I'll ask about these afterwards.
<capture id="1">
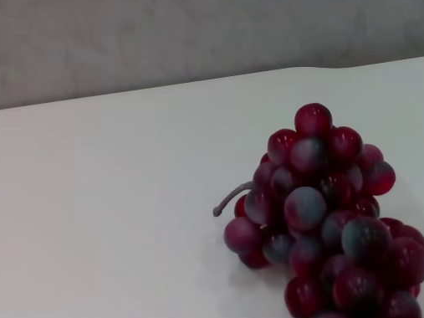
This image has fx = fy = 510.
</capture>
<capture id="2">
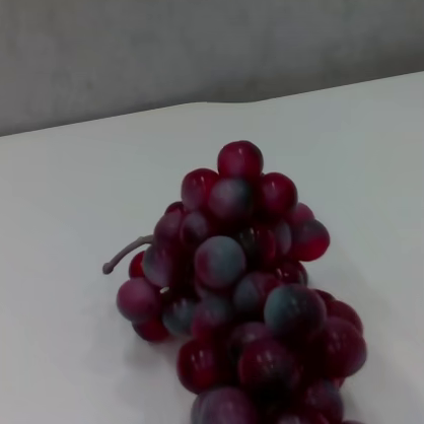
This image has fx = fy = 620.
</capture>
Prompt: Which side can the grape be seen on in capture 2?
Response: left

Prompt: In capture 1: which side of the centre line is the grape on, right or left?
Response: right

